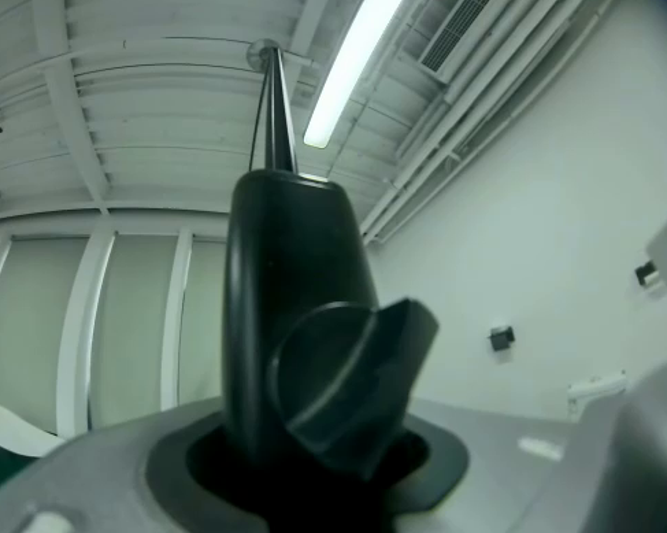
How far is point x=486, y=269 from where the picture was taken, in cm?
144.0 centimeters

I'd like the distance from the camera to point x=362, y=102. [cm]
135.6 centimeters

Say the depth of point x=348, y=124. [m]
1.504 meters

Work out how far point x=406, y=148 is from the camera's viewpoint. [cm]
168.9 centimeters

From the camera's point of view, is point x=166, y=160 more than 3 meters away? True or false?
False

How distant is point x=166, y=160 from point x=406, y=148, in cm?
204.1 centimeters

